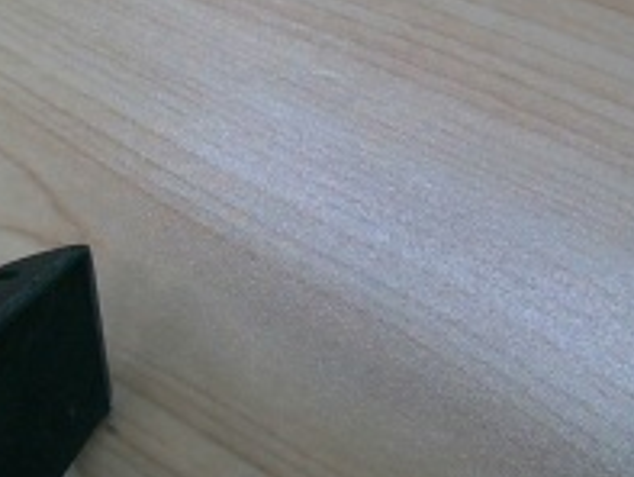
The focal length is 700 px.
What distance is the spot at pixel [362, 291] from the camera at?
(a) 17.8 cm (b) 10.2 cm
(b)

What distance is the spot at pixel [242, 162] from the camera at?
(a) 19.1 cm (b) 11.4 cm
(b)

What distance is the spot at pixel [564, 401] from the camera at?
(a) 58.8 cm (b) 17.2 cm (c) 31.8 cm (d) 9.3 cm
(d)

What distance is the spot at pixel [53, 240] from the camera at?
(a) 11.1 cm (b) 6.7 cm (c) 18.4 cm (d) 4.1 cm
(a)

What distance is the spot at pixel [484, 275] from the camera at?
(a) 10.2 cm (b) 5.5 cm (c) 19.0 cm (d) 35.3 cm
(a)

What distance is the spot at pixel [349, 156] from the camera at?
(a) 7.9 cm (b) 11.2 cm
(b)

